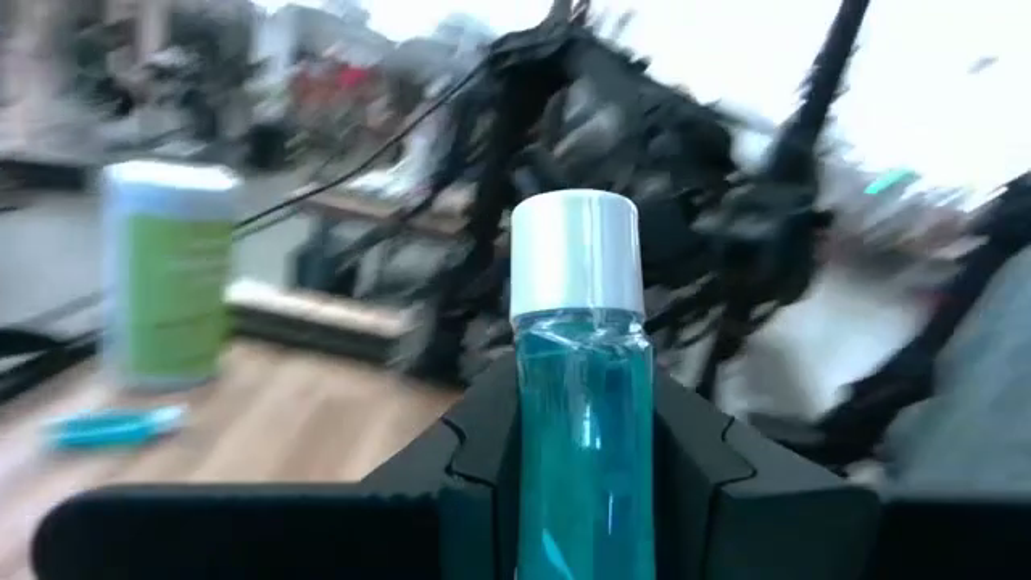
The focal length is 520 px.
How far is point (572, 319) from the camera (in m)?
0.09
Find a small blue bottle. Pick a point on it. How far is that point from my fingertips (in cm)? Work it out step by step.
Where the fingertips would meet: pixel (567, 385), depth ≈ 11.0 cm
Small blue bottle: pixel (577, 295), depth ≈ 8.7 cm
Ahead = object depth − fingertip depth = 8.7 − 11.0 = -2.3 cm
Right of the fingertips ≈ 0.0 cm
Down from the fingertips ≈ -1.9 cm
Distance = √(ahead² + right² + down²) = √((-2.3)² + 0.0² + (-1.9)²) = 3.0 cm
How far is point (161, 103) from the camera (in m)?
4.32
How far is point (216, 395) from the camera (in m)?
0.56
